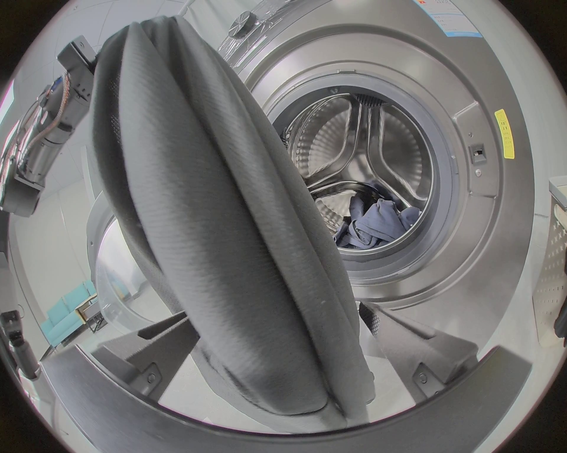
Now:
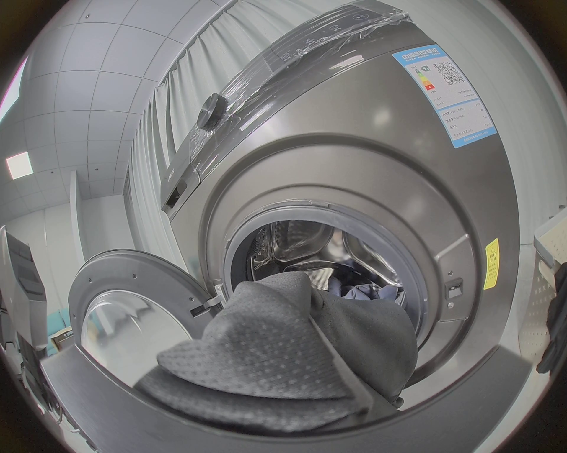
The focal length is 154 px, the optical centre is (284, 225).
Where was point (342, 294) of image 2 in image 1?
[364, 211]
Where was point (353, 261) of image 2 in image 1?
[376, 184]
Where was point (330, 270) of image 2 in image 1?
[353, 192]
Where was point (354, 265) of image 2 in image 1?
[378, 188]
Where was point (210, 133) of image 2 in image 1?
[241, 39]
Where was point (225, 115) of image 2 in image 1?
[257, 23]
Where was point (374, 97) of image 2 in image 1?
out of view
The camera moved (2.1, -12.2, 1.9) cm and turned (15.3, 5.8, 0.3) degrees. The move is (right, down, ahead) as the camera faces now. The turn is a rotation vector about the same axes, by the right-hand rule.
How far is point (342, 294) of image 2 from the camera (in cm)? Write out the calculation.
Same point in image 1: (364, 211)
Lens distortion: too large to triangulate
Depth ≈ 39.7 cm
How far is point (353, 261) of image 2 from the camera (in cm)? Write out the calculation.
Same point in image 1: (376, 184)
Lens distortion: too large to triangulate
Depth ≈ 42.9 cm
